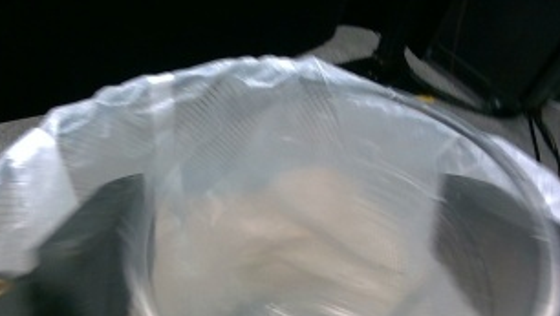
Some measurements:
distance from camera to pixel x=507, y=8? Answer in a sentence.
The photo places pixel x=507, y=8 at a depth of 151.1 centimeters.

how far is it pixel x=202, y=11 to pixel x=231, y=13
Answer in a sentence.
A straight line from pixel x=202, y=11 to pixel x=231, y=13 would be 9.5 centimeters long.

From this vantage point, how far off is pixel x=202, y=11? Answer in a sentence.
Measured from the camera, pixel x=202, y=11 is 112.6 centimeters away.

